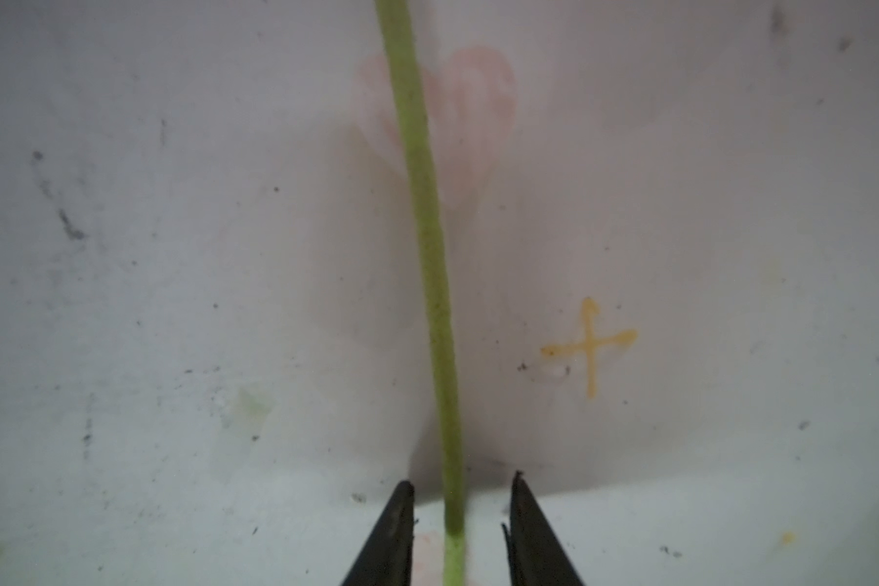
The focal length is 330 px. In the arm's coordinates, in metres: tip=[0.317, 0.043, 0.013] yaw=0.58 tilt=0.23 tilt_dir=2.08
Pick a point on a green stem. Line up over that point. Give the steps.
Green stem: pixel (425, 169)
Where the gripper would land: (461, 482)
Offset right in the image ~ -0.009 m
Offset up in the image ~ 0.083 m
Image right, in the arm's axes = (cos(yaw), sin(yaw)) = (cos(0.58), sin(0.58)) = (0.836, 0.548)
Image up, in the arm's axes = (-sin(yaw), cos(yaw)) = (-0.548, 0.836)
Move = offset right * image right + offset up * image up = -0.009 * (0.836, 0.548) + 0.083 * (-0.548, 0.836) = (-0.053, 0.064) m
New position = tip + move = (0.317, 0.043) + (-0.053, 0.064) = (0.264, 0.107) m
Length of the move = sqrt((-0.053)**2 + 0.064**2) = 0.083 m
Lined up to begin with (within 0.02 m)? 0.083 >= 0.02, so no
